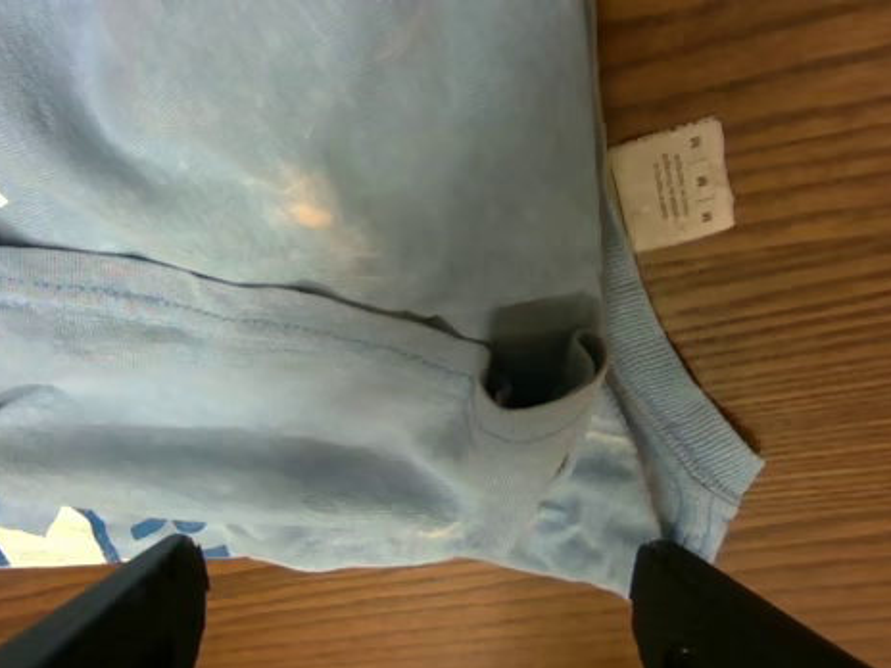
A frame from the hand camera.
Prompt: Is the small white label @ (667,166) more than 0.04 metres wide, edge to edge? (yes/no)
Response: No.

